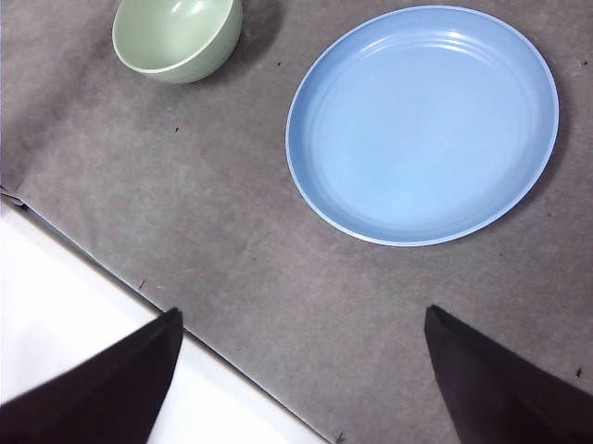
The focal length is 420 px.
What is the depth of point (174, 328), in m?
0.12
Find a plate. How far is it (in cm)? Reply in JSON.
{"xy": [422, 125], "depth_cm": 33.5}
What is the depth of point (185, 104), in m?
0.43
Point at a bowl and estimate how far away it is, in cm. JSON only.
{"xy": [178, 38], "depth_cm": 45.7}
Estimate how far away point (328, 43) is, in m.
0.39
